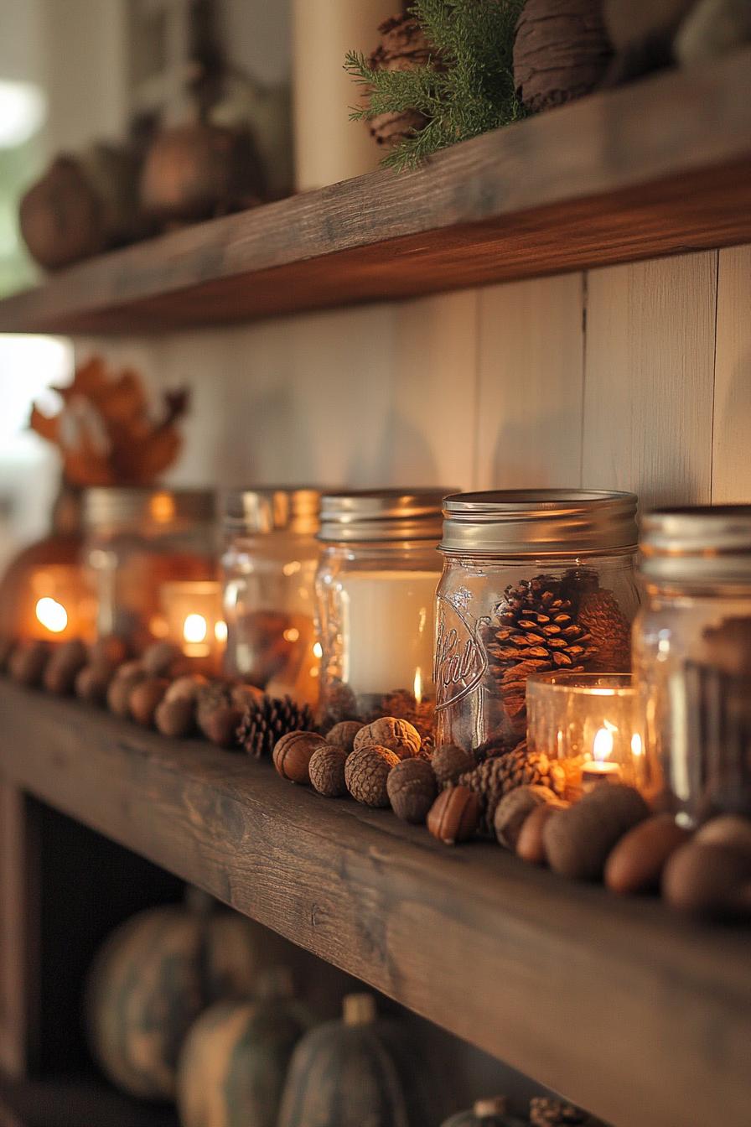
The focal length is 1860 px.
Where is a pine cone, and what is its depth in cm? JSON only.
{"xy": [533, 641], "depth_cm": 85.6}
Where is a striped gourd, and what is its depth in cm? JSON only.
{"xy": [163, 991], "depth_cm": 130.3}
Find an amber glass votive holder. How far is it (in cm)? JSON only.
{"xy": [587, 728], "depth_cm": 81.3}
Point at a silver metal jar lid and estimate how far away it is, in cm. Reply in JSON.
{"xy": [540, 523], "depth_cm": 84.9}
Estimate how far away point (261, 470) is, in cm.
139.6
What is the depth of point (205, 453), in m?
1.495
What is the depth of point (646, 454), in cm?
96.5
